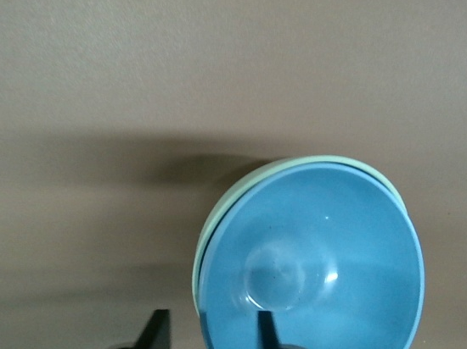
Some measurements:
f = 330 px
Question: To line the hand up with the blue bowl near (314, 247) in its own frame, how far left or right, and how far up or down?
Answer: The gripper should go 2.5in to the right and 1.2in up.

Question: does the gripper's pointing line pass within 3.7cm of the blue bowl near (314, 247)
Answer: nope

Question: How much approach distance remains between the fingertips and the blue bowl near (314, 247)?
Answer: 2.2in from the fingertips.

